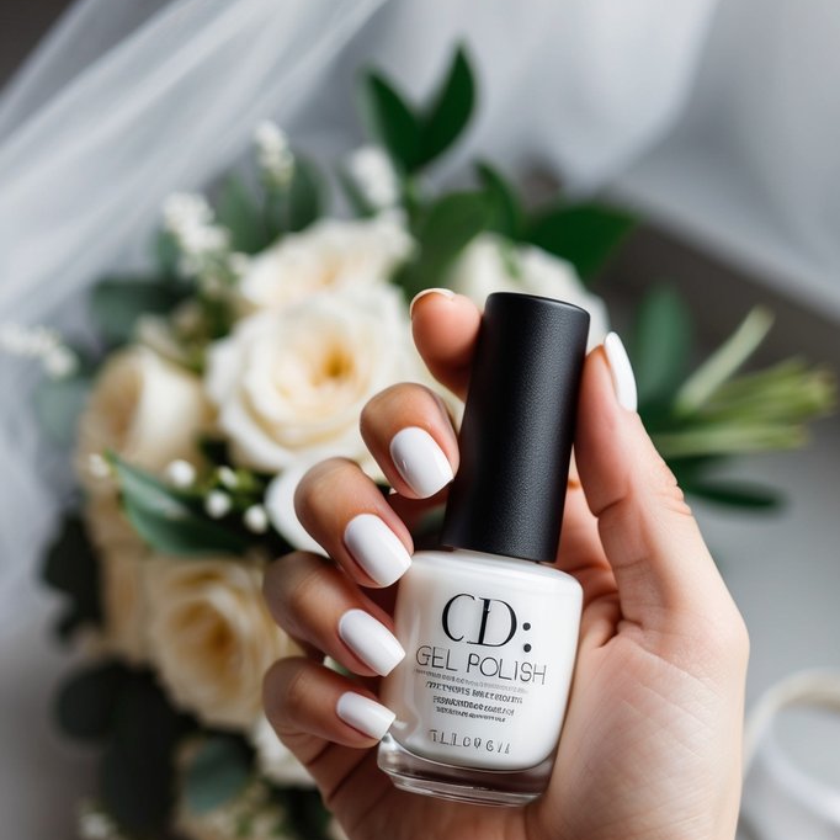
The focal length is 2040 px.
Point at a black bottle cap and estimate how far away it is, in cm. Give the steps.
Position in the image: (519, 429)
Endpoints: (498, 552), (536, 297)
Span in the image = √((536 - 498)² + (552 - 297)²) = 258 px
Actual span ≈ 4.1 cm
Distance from the camera = focal length · actual span / span in the image = 2040 · 4.1 / 258 = 32.4 cm
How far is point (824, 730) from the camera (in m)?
0.43
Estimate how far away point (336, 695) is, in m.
0.33
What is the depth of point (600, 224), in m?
0.42
